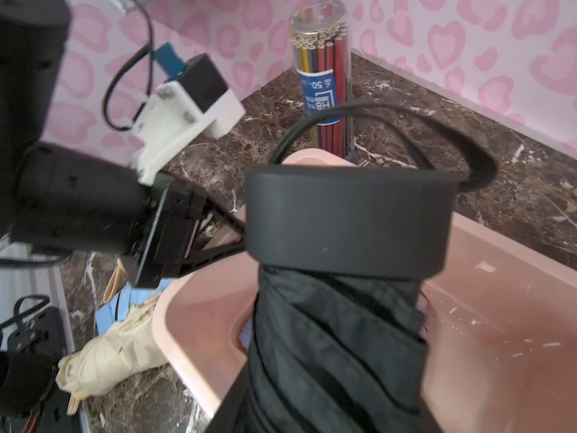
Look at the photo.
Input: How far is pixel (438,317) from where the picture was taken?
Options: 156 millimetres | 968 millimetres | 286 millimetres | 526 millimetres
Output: 286 millimetres
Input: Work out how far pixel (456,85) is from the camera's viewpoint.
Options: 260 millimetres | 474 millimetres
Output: 474 millimetres
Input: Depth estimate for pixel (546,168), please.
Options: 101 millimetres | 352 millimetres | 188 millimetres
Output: 352 millimetres
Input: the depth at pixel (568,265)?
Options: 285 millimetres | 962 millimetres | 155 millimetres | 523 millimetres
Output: 285 millimetres
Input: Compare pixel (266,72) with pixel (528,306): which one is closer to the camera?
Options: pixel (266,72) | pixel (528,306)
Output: pixel (528,306)
